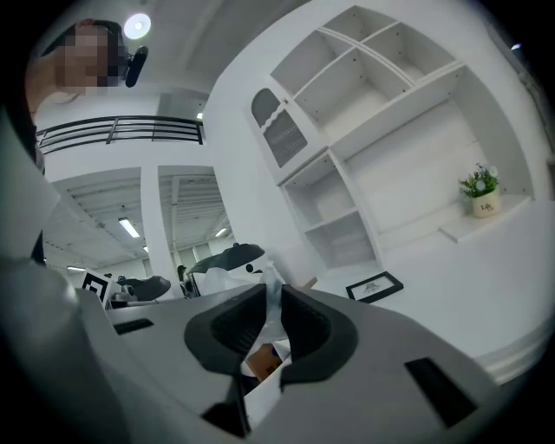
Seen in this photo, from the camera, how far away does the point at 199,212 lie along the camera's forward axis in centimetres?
353.1

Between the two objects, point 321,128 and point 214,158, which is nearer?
point 321,128

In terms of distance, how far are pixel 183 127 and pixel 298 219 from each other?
2921 millimetres

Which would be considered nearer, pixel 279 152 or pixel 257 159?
pixel 279 152

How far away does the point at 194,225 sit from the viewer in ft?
14.136

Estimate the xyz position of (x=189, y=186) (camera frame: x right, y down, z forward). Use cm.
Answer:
(-175.9, -67.4, 230.9)

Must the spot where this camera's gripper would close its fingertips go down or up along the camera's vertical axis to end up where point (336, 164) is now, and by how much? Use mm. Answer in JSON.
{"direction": "up", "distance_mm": 265}

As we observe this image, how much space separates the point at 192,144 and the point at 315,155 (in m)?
2.169

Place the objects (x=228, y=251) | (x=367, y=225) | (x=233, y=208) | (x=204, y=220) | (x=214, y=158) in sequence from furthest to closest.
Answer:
1. (x=204, y=220)
2. (x=214, y=158)
3. (x=233, y=208)
4. (x=228, y=251)
5. (x=367, y=225)

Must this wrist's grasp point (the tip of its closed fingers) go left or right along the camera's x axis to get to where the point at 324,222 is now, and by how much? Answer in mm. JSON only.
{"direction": "right", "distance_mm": 205}

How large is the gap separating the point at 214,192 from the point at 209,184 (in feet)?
1.267

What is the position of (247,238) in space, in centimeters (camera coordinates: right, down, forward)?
(-32.3, 19.6, 141.4)

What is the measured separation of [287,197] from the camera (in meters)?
0.630

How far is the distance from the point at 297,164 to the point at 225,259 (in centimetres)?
66.4

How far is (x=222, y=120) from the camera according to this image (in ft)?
4.815

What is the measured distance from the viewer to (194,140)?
6.463 feet

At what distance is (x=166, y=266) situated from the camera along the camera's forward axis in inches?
40.48

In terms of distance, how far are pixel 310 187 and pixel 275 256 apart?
662mm

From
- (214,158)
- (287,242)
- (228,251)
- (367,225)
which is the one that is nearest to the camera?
(367,225)

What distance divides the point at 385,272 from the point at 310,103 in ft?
2.719

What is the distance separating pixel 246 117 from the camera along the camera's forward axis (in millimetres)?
716

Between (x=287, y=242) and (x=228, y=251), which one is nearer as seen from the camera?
(x=228, y=251)

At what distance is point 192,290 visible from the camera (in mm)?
833

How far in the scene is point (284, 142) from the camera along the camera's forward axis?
57.4cm

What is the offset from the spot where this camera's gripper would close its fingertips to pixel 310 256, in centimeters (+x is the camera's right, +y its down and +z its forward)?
(16.9, 11.9, 49.5)

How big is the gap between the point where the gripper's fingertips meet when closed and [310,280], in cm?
82.4

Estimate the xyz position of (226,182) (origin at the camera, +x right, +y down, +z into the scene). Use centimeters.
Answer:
(-63.8, -48.2, 157.2)
